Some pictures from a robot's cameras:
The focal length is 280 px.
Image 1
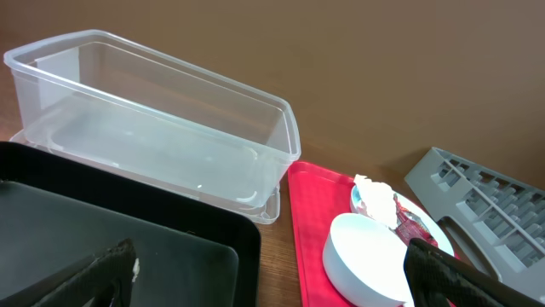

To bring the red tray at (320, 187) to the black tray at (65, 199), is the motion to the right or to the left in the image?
left
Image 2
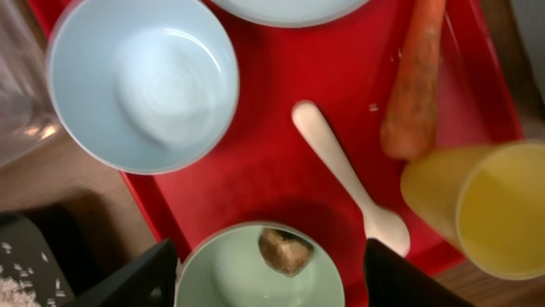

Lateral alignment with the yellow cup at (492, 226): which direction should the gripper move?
right
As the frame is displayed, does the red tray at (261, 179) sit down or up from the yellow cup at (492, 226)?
up
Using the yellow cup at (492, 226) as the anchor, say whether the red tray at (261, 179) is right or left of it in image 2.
left
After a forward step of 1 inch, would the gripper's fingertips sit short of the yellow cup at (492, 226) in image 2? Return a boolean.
true
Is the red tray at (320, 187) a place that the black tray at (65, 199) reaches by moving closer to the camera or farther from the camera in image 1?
farther
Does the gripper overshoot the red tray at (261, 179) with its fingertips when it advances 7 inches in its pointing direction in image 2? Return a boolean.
true
